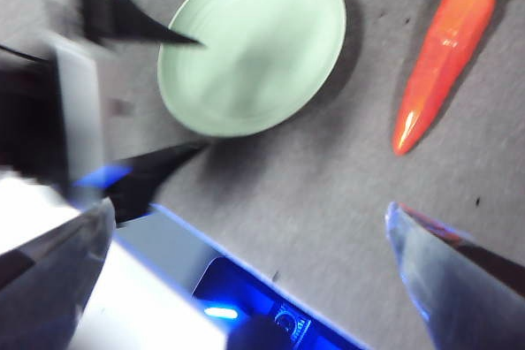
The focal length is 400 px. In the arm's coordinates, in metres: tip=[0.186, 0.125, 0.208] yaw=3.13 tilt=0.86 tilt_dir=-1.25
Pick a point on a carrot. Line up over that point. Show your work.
Carrot: pixel (463, 14)
Spot straight below the gripper: (346, 274)
Offset right in the picture ~ 0.110 m
Offset up in the picture ~ 0.177 m
Picture right, in the arm's axes = (cos(yaw), sin(yaw)) = (cos(3.13), sin(3.13)) = (-1.000, 0.012)
Picture up, in the arm's axes = (-sin(yaw), cos(yaw)) = (-0.012, -1.000)
Move = offset right * picture right + offset up * picture up = 0.110 * (-1.000, 0.012) + 0.177 * (-0.012, -1.000) = (-0.112, -0.176) m
Goal = tip + move = (0.186, 0.125) + (-0.112, -0.176) = (0.074, -0.051) m
Length of the move = sqrt((-0.112)**2 + (-0.176)**2) = 0.209 m
Already lined up (within 0.02 m)? 0.209 >= 0.02, so no
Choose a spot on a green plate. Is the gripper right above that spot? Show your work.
Green plate: pixel (267, 18)
Spot straight below the gripper: (346, 274)
Offset right in the picture ~ -0.057 m
Offset up in the picture ~ 0.256 m
Picture right, in the arm's axes = (cos(yaw), sin(yaw)) = (cos(3.13), sin(3.13)) = (-1.000, 0.012)
Picture up, in the arm's axes = (-sin(yaw), cos(yaw)) = (-0.012, -1.000)
Move = offset right * picture right + offset up * picture up = -0.057 * (-1.000, 0.012) + 0.256 * (-0.012, -1.000) = (0.054, -0.257) m
Goal = tip + move = (0.186, 0.125) + (0.054, -0.257) = (0.240, -0.132) m
Length of the move = sqrt(0.054**2 + (-0.257)**2) = 0.263 m
Lined up (within 0.02 m)? 0.263 >= 0.02, so no
